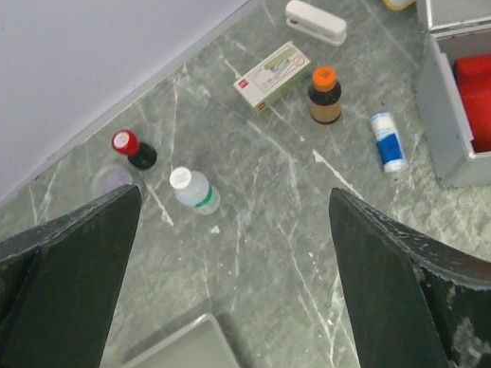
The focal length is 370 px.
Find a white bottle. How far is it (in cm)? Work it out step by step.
Location: (193, 189)
Endpoints: (182, 202), (206, 178)
Apparent size = sqrt((206 - 182)^2 + (202 - 178)^2) = 34 px
Actual size: about 4.3 cm
Depth = focal length * actual size / apparent size = 370 * 4.3 / 34 = 46.8 cm
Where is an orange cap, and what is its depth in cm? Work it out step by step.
Location: (323, 77)
Endpoints: (324, 66), (324, 91)
Apparent size = 91 - 66 = 25 px
Actual size: about 3.1 cm
Depth = focal length * actual size / apparent size = 370 * 3.1 / 25 = 45.9 cm
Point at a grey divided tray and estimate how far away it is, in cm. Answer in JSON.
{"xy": [197, 350], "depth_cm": 46.9}
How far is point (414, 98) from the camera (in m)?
0.534
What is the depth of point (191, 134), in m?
0.588
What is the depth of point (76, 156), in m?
0.620
